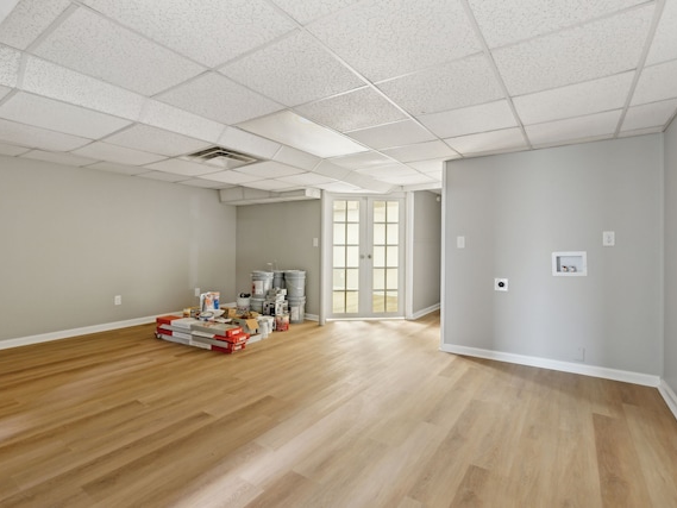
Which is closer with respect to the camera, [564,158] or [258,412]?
[258,412]

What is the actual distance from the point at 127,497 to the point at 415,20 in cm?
272

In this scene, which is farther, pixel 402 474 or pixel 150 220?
pixel 150 220

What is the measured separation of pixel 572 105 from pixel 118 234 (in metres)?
5.69

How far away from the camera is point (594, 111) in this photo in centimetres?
279

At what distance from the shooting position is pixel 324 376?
3.48m

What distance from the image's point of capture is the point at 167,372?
3.52 m

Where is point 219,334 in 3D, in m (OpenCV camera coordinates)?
(-1.42, 0.97, 4.26)

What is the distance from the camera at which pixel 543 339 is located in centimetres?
378

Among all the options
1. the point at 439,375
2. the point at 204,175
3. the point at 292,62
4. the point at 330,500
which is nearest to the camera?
the point at 330,500

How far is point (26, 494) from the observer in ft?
5.78

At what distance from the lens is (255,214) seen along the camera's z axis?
23.0 feet

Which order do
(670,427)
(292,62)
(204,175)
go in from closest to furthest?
(292,62) → (670,427) → (204,175)

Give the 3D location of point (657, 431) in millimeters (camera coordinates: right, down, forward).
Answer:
(2179, 1212, 2507)

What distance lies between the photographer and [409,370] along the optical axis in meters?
3.67

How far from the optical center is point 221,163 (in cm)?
422

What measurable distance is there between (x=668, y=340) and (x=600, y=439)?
137 centimetres

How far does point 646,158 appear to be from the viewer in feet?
10.9

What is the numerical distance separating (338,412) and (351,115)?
91.6 inches

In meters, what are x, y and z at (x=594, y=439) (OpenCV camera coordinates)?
(1.68, 1.22, 2.40)

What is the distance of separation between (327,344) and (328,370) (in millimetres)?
1022

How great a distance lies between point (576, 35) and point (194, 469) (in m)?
3.06

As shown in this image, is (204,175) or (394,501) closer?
(394,501)
